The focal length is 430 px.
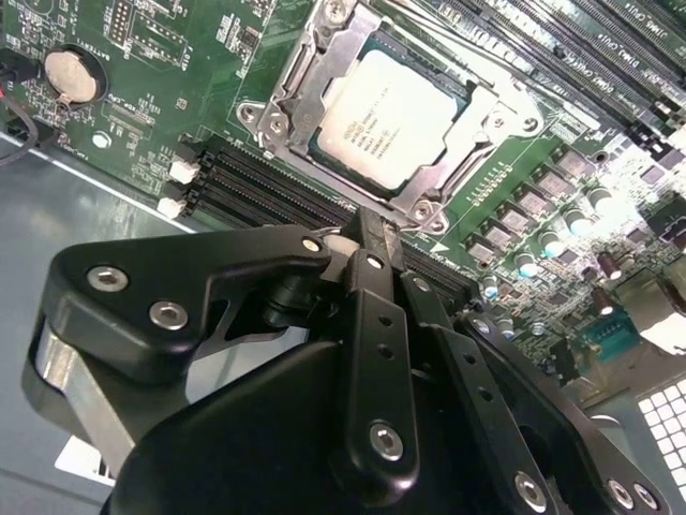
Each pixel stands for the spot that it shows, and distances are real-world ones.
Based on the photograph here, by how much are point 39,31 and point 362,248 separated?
0.501 ft

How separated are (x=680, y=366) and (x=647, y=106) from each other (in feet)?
0.377

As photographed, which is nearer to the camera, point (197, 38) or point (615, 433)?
point (197, 38)

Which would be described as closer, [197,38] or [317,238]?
[317,238]

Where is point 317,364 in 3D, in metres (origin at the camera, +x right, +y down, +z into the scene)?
(-0.005, 0.021, 0.081)

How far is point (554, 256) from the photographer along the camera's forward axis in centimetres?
19.6

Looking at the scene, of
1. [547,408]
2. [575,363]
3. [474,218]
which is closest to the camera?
[547,408]

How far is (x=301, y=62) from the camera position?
0.500 feet

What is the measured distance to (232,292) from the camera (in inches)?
3.59

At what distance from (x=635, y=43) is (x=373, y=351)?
0.458ft

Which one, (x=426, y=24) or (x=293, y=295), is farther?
(x=426, y=24)

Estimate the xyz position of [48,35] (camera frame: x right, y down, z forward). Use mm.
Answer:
(-113, -85, 163)

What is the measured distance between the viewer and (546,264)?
0.654ft

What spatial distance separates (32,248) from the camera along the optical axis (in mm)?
159

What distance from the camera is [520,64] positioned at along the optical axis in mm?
147

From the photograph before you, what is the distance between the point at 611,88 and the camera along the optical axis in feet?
0.485

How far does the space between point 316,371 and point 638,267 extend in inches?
7.21

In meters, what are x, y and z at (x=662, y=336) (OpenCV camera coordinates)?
(0.137, 0.034, 0.178)

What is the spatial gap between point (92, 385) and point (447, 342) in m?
0.070

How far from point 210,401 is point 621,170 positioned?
17.6 centimetres

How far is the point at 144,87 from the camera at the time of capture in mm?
170

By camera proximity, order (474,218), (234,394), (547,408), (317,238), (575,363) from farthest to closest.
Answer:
(575,363) > (474,218) > (317,238) > (547,408) > (234,394)

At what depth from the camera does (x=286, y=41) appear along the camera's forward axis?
153 millimetres
